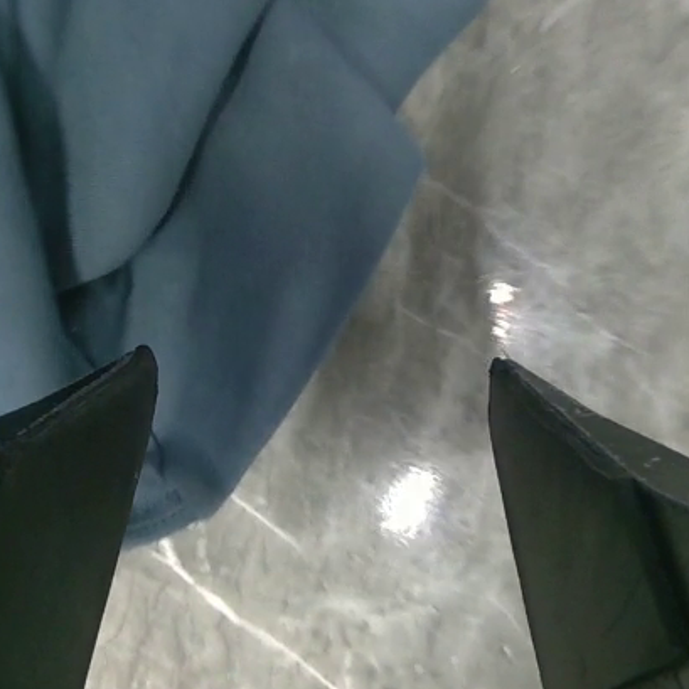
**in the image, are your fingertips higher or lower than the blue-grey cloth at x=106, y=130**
lower

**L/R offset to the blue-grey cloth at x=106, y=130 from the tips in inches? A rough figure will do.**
2 inches to the left

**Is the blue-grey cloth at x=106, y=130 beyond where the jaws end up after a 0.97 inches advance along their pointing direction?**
yes

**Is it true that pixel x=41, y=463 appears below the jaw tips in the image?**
yes

